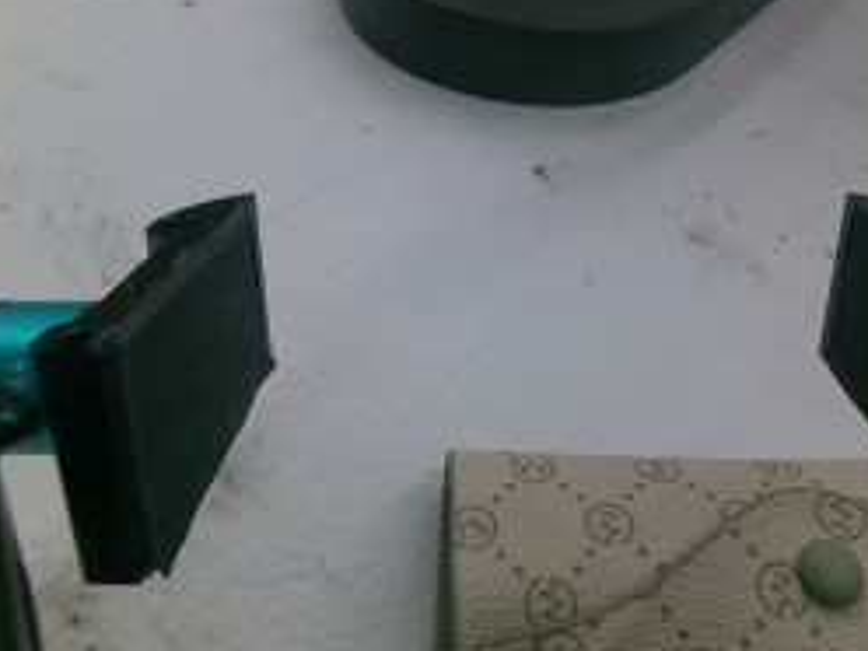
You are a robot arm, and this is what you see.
Left or right: which direction should I push the pouch to close its gap with the photo's centre line?

Left

Moving sideways, through which edge could the pouch leave the frame only after the longer trip: right or left?

Left

